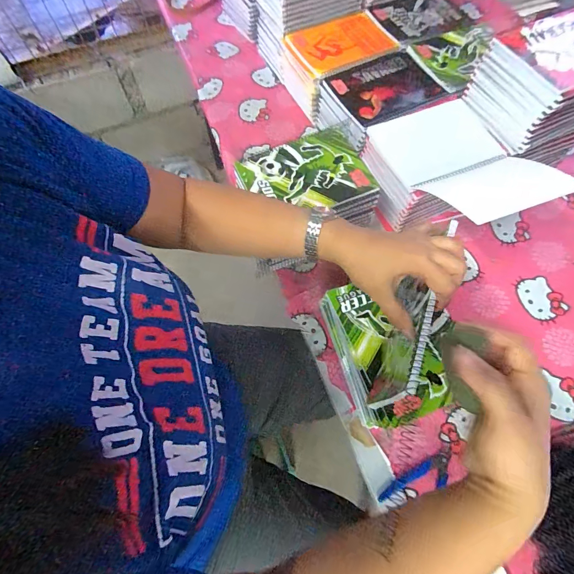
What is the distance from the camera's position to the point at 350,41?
0.735m

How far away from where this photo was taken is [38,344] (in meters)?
0.248

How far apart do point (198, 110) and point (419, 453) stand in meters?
1.411

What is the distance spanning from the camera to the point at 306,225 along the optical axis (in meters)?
0.377

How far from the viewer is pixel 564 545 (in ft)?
1.416

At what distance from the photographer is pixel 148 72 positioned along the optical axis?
1262 mm

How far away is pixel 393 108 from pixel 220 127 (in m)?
0.380

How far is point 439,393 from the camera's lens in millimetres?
445

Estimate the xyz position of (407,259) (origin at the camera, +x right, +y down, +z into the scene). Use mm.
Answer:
(117, -27, 335)

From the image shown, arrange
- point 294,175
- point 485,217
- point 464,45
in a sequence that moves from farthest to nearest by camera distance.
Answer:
point 464,45, point 294,175, point 485,217

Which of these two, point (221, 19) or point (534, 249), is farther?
point (221, 19)

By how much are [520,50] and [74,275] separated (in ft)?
2.329

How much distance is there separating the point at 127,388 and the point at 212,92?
799 millimetres

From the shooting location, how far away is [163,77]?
1281 mm

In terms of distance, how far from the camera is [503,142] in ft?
1.989

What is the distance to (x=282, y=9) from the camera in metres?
0.710

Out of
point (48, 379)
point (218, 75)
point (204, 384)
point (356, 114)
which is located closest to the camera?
point (48, 379)

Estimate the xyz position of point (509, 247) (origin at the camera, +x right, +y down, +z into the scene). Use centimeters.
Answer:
(42.0, -7.4, 65.4)

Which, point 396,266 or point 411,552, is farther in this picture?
point 396,266

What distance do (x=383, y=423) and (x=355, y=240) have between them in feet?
0.787

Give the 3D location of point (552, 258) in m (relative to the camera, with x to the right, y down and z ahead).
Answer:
(0.489, -0.053, 0.638)

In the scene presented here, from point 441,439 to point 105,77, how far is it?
1.496 metres

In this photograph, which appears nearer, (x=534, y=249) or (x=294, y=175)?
(x=294, y=175)
